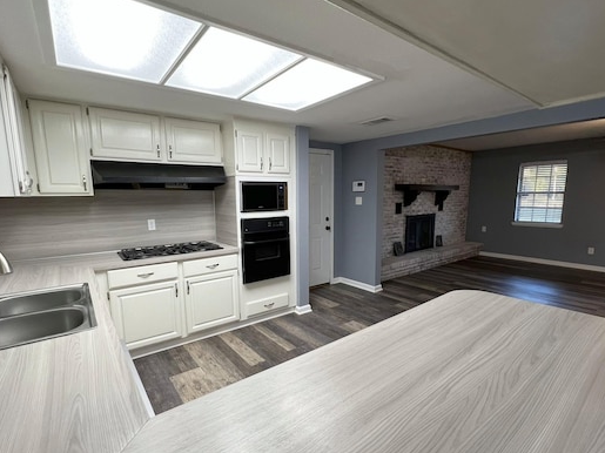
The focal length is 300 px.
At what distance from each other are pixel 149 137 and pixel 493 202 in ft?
23.0

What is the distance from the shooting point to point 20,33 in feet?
4.66

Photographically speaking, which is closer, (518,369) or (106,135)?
(518,369)

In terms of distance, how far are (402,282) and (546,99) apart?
4.08 metres

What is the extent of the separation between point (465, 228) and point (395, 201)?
295 cm

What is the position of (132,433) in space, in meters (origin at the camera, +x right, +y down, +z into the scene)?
(-0.38, 0.46, 0.63)

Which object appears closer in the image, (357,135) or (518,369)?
(518,369)

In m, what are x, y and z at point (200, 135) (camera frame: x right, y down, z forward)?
(-1.03, -0.90, 3.00)

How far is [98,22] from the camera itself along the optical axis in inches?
54.6

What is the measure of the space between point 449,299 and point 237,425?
3.82 ft

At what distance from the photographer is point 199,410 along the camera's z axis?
69cm

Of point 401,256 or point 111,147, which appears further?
point 401,256

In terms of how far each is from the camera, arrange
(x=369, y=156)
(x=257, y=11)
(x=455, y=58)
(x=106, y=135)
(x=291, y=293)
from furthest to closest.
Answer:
(x=369, y=156) > (x=291, y=293) > (x=106, y=135) > (x=257, y=11) > (x=455, y=58)

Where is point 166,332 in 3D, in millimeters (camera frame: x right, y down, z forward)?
(-1284, 1006, 2703)

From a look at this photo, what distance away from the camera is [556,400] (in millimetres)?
744

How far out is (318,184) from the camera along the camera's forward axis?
4.52 metres

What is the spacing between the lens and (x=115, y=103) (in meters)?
2.47

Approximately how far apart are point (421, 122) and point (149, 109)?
274 cm

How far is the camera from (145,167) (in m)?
2.68

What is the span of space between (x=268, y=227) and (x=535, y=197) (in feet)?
19.7

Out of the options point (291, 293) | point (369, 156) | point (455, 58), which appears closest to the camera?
point (455, 58)

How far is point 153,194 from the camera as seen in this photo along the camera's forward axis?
307 centimetres

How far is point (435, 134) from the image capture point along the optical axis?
3.64 m
